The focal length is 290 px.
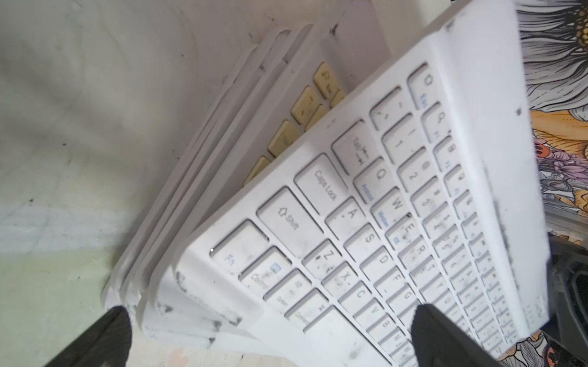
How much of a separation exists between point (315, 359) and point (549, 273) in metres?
0.168

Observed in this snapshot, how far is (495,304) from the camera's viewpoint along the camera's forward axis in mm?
193

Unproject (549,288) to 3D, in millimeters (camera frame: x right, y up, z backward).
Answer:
(174, -66, -217)

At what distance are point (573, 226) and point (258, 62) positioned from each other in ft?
2.772

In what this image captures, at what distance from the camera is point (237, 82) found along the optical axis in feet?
0.447

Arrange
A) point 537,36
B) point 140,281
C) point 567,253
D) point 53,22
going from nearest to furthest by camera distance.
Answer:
point 53,22 < point 140,281 < point 567,253 < point 537,36

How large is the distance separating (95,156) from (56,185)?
0.017 m

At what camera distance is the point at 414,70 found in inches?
3.84

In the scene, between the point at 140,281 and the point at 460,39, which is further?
the point at 140,281

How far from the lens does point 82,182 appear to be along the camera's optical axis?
114 millimetres

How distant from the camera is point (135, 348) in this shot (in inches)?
6.15

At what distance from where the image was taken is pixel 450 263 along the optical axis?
0.517 feet

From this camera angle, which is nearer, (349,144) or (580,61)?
(349,144)

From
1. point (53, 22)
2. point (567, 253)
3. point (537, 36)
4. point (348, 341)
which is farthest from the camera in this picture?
point (537, 36)

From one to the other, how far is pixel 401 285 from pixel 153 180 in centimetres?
12.9

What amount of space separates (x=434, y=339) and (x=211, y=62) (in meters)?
0.133

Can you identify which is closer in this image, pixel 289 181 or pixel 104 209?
pixel 289 181

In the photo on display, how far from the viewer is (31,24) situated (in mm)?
87

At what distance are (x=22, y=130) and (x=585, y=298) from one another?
321 mm

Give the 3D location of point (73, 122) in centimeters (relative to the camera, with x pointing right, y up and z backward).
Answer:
(-8.4, 2.2, -10.5)

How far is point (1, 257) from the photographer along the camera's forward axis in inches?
4.09

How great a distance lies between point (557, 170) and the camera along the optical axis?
1.794 feet

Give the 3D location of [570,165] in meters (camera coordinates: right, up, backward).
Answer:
(0.457, 0.031, -0.514)
